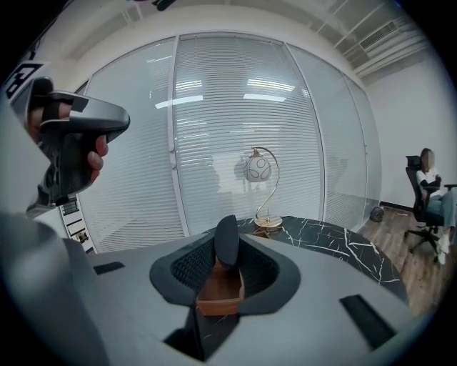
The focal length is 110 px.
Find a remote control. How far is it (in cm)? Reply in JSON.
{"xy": [226, 228], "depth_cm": 10.3}
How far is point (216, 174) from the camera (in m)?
0.622
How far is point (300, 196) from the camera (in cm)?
69.4
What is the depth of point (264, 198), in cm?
66.2
